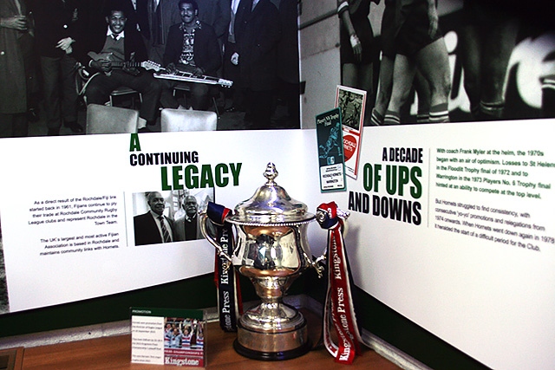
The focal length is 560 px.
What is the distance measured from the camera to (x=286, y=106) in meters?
1.87

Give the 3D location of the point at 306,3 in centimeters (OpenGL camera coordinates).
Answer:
(9, 59, -181)

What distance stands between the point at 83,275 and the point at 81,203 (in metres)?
0.22

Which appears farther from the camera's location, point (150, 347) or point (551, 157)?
point (150, 347)

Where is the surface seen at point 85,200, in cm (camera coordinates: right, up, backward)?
(-56, -5, -164)

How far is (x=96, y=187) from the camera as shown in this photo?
5.41 ft

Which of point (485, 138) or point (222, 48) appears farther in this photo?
point (222, 48)

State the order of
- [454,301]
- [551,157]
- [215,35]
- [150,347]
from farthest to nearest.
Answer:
[215,35] → [150,347] → [454,301] → [551,157]

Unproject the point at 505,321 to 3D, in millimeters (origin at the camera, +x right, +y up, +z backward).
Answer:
(441, -266, -1084)

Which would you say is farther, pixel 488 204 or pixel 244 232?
pixel 244 232

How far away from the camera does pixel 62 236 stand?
5.32 ft

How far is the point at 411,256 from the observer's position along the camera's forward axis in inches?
53.3

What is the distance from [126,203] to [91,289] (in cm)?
28

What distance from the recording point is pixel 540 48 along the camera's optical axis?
955 mm

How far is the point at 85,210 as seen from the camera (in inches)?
64.6

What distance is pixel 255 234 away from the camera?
58.3 inches

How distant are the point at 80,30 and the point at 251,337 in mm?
989

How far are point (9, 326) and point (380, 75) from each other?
4.09 feet

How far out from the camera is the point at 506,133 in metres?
1.05

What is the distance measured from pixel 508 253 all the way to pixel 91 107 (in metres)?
1.19

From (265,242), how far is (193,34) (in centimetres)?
71

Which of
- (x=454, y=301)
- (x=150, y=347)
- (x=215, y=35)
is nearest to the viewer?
(x=454, y=301)

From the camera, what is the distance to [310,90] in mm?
1825
